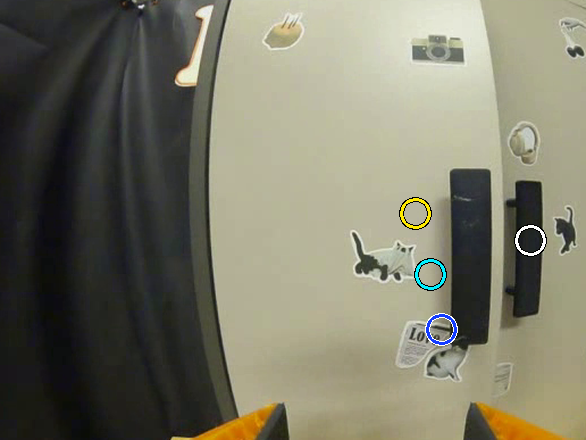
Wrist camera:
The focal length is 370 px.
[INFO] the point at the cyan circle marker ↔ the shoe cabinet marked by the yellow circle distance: 50 mm
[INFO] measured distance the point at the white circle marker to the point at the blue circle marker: 113 mm
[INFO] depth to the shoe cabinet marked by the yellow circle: 237 mm
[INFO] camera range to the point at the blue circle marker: 233 mm
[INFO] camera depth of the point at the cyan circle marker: 236 mm
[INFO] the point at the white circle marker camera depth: 246 mm
